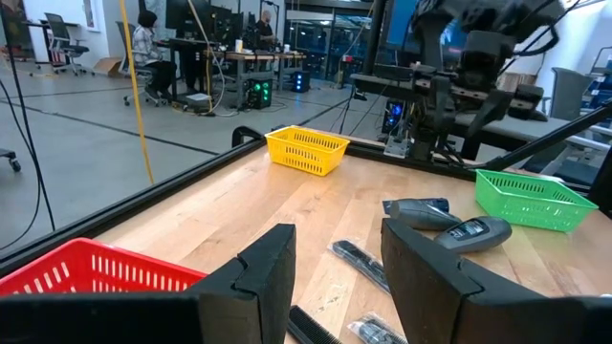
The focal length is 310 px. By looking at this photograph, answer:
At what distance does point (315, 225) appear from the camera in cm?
44.5

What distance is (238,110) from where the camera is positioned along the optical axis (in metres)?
4.017

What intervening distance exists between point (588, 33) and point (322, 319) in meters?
4.813

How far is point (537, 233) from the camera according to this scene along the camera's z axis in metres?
0.495

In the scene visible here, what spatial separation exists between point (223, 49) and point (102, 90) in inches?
84.14

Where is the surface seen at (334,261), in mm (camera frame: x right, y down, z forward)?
(31, 105, 376)

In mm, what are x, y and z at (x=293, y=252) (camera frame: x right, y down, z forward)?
(-5, 22, 90)

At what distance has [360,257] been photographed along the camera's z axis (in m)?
0.383

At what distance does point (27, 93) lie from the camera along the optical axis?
373.0cm

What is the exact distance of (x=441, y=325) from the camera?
67mm

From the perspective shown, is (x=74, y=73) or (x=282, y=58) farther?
(x=74, y=73)

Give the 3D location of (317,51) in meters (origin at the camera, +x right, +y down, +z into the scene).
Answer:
(0.131, -1.755, 4.364)

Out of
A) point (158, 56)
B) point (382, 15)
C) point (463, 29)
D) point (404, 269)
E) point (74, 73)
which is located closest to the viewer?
point (404, 269)

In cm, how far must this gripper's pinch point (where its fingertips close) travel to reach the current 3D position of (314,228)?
33.2

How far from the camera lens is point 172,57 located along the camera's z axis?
3.483 metres

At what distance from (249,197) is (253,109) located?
382.1 cm

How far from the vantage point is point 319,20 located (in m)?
4.218

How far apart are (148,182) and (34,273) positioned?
77.50 inches

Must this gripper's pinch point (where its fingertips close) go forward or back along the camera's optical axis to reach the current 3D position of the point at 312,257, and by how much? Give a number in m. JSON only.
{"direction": "forward", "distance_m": 0.268}

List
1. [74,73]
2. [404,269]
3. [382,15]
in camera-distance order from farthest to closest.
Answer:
[74,73]
[382,15]
[404,269]

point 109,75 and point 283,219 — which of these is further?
point 109,75

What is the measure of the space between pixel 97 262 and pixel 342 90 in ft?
15.193

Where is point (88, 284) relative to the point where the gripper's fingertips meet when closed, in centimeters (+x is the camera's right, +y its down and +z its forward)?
(-20.3, 7.7, 15.9)

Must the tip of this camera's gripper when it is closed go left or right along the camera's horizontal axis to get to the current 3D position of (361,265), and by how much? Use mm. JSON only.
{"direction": "right", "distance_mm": 53}

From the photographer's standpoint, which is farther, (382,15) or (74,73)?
(74,73)

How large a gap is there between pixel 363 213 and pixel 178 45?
364.0 cm

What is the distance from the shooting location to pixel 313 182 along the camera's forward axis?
58.6 cm
